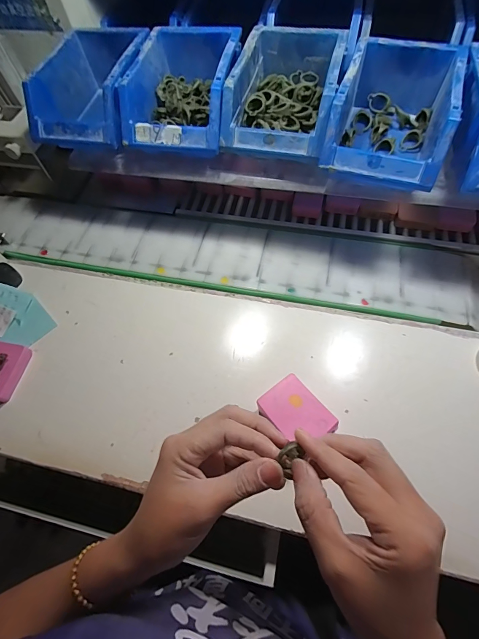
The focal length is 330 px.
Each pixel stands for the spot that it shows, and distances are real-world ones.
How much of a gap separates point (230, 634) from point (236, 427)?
0.499 feet

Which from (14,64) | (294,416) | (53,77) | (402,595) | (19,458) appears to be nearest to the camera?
(402,595)

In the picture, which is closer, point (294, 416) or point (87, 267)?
point (294, 416)

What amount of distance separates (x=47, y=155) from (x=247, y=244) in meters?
0.35

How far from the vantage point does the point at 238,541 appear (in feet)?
1.30

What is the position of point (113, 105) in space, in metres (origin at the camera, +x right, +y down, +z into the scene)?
(-0.153, -0.258, 0.394)

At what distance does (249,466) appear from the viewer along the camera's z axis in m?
0.22

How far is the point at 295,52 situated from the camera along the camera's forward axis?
16.99 inches

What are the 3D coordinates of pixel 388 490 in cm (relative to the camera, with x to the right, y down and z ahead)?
(9.1, 10.4, 19.8)

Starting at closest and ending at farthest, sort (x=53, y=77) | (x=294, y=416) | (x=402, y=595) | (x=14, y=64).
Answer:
1. (x=402, y=595)
2. (x=294, y=416)
3. (x=53, y=77)
4. (x=14, y=64)

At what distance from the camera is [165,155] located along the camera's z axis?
43.0 cm

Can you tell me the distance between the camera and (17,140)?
1.554ft

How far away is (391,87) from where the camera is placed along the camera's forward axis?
423 millimetres

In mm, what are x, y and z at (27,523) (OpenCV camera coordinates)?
(-553, 533, 851)

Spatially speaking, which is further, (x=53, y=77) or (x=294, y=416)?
(x=53, y=77)

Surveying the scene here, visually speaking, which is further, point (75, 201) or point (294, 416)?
point (75, 201)

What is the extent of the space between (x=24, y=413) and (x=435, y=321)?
1.711 feet

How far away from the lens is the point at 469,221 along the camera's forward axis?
0.47 meters

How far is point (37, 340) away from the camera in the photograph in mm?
440

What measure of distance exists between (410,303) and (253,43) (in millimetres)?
382

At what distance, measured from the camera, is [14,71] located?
477 millimetres

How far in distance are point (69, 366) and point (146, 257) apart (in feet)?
0.61

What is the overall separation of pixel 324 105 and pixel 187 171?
18.0cm
